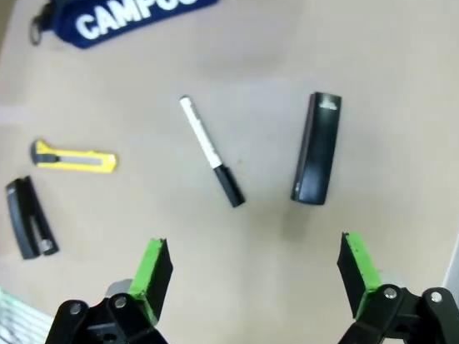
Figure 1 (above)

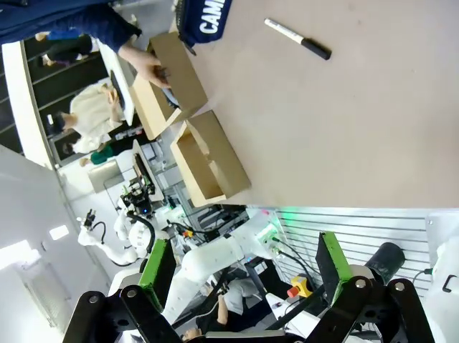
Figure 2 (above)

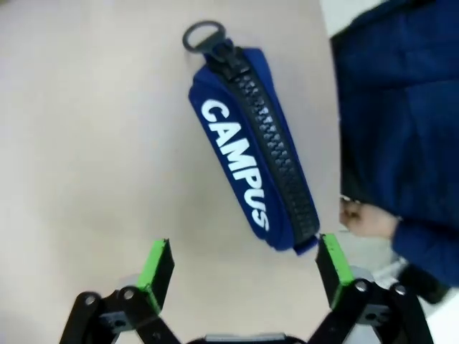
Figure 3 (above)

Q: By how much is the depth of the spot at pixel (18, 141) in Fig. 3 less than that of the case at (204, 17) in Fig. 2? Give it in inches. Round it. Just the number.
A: 9
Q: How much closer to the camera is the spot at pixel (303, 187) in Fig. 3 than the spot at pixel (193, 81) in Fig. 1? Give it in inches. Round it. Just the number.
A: 5
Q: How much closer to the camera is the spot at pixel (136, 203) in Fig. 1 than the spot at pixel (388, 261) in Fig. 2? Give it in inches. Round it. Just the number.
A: 6
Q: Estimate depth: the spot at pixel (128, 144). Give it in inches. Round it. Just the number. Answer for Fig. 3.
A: 11
